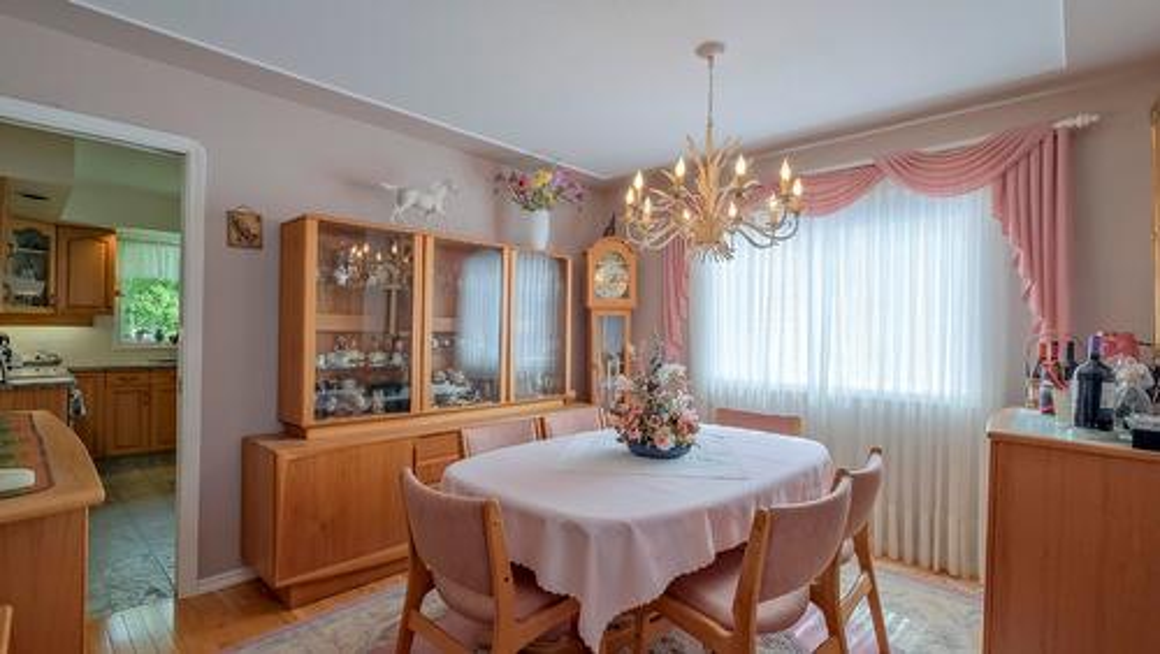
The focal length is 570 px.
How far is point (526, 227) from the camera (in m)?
3.590
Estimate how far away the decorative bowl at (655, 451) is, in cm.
210.2
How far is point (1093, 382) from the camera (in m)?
1.864
